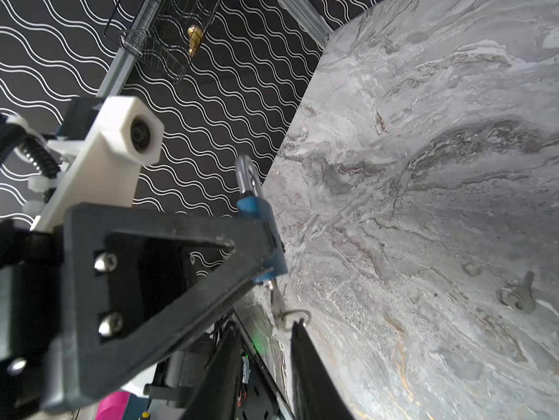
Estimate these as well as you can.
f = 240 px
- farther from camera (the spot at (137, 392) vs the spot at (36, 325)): the spot at (137, 392)
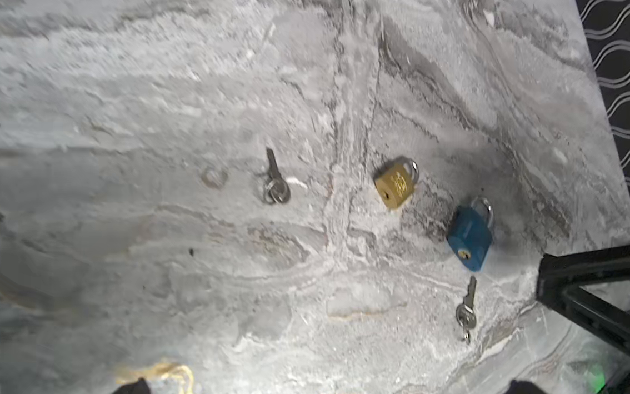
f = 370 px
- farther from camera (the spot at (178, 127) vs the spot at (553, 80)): the spot at (553, 80)
